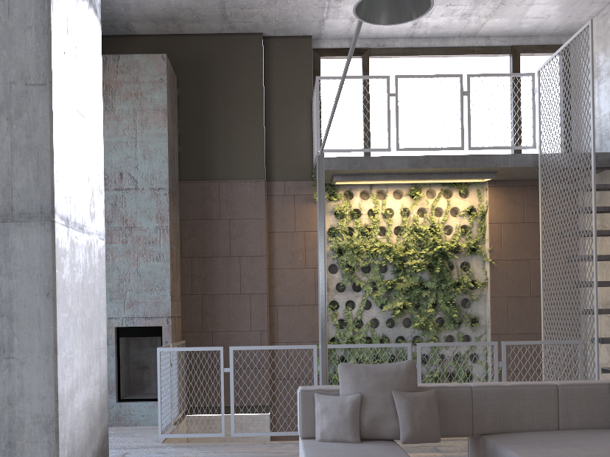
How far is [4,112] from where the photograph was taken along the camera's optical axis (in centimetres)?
173

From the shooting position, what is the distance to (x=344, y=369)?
4.46 metres

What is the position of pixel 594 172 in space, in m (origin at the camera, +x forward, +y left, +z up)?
(6.72, -2.90, 0.54)

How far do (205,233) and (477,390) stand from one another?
16.3ft

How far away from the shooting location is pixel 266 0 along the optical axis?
821cm

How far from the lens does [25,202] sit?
5.59 feet

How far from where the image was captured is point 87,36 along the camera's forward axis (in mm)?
2110

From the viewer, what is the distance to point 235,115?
351 inches

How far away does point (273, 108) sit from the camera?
908cm

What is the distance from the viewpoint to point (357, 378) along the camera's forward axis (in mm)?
4407

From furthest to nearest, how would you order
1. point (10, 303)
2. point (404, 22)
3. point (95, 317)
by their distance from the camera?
1. point (404, 22)
2. point (95, 317)
3. point (10, 303)

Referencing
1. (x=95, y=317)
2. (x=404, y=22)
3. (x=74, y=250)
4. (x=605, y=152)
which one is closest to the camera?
(x=74, y=250)

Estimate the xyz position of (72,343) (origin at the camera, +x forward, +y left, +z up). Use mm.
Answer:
(1789, 660, -324)

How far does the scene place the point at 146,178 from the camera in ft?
26.1

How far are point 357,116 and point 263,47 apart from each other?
5.21 feet

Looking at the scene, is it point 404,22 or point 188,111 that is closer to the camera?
point 404,22

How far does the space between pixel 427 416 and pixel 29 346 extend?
320 cm

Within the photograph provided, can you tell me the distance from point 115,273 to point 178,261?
3.19 ft

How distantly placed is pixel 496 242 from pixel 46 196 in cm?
791

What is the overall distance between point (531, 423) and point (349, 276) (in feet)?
14.9

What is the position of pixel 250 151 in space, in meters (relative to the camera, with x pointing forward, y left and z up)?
(8.86, 0.74, 1.01)

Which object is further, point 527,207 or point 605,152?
point 527,207
